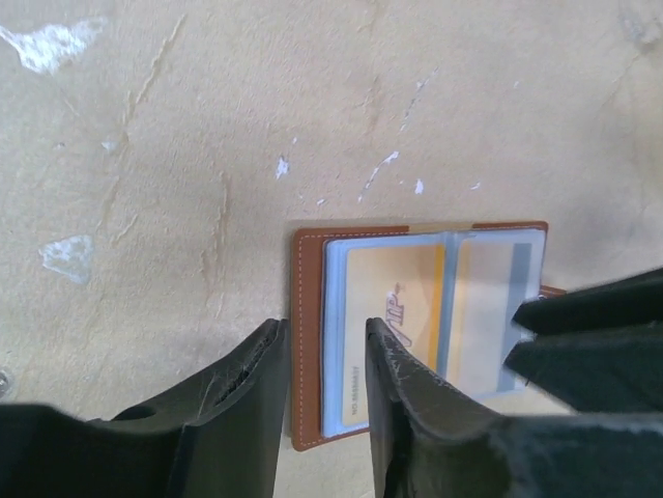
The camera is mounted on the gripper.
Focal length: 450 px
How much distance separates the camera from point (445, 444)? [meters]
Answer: I'd say 0.04 meters.
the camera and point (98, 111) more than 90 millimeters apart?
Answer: yes
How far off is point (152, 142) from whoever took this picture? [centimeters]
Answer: Its depth is about 16 centimeters.
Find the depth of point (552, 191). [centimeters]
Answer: The camera is 26 centimeters from point (552, 191).
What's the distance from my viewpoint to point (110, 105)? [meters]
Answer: It's roughly 0.16 meters from the lens.
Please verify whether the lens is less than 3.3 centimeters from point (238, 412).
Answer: no
